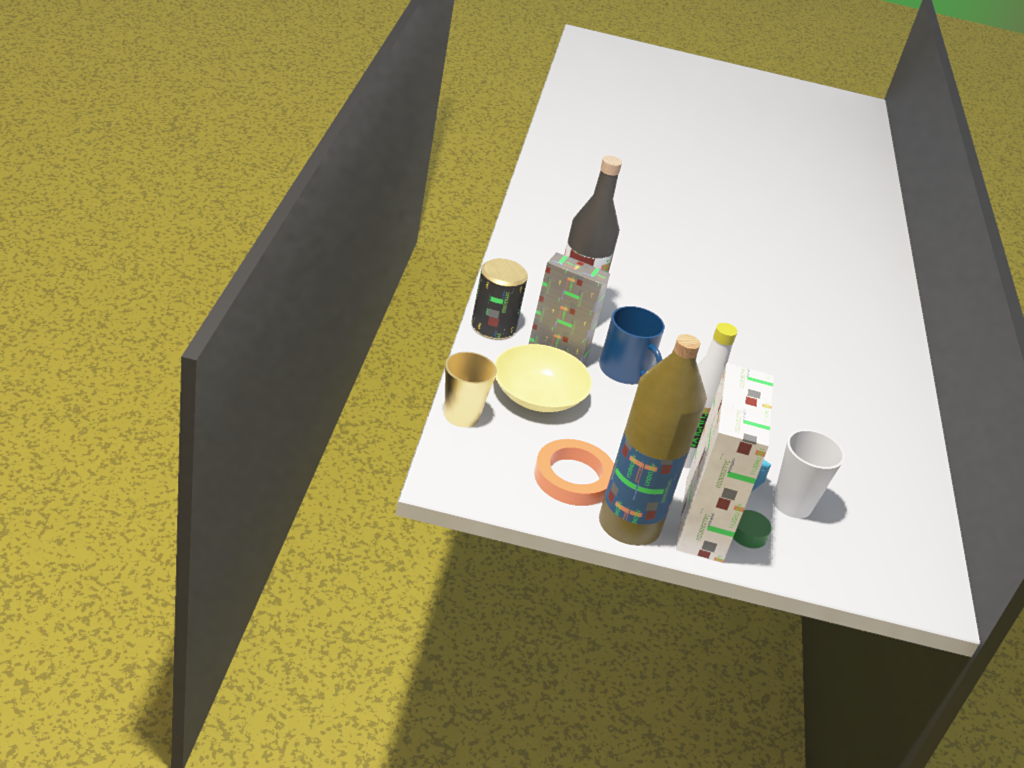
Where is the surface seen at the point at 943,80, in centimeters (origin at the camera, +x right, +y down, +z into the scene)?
(86.8, -61.1, 258.4)

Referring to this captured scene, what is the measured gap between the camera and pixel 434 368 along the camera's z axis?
3120mm

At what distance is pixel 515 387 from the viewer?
1.939 metres

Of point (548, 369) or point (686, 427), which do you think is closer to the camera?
point (686, 427)

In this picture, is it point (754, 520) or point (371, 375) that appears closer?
point (754, 520)

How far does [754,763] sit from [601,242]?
1039 mm

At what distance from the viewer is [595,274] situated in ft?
6.291

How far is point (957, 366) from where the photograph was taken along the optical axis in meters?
2.059

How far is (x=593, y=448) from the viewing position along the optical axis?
1827mm

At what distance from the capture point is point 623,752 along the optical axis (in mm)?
2326

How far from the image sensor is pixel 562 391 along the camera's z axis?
1952 millimetres

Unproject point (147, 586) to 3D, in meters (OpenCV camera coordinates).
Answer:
(-0.691, 0.384, 2.433)

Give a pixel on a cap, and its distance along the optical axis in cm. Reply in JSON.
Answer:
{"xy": [752, 529], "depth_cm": 175.4}

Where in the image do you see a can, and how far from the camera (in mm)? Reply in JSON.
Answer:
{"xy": [499, 298], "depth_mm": 1982}

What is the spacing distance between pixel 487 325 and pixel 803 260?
0.717 meters

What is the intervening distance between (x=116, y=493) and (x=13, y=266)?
848 millimetres

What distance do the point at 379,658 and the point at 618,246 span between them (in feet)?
2.895

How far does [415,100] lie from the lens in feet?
9.502

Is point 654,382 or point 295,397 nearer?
point 654,382
